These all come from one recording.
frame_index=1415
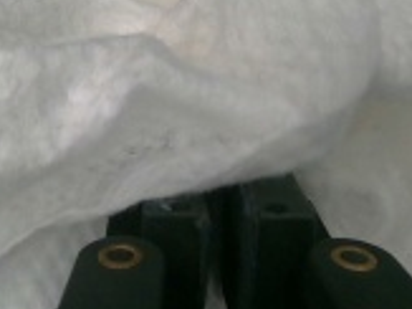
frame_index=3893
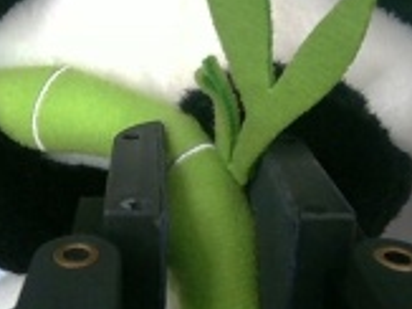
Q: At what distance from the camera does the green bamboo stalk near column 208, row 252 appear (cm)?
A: 9.2 centimeters
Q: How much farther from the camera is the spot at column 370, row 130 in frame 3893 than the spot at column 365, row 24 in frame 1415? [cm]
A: 3.0 centimeters
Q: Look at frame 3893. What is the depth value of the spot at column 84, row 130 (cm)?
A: 10.5 centimeters
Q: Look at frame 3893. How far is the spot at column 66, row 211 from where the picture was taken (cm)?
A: 11.9 centimeters
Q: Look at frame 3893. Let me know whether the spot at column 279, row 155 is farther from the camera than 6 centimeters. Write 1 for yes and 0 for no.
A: 1
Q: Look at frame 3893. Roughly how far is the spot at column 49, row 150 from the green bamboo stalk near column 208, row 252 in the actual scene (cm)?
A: 4.3 centimeters
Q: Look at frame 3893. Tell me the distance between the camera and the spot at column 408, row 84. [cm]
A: 12.2 centimeters
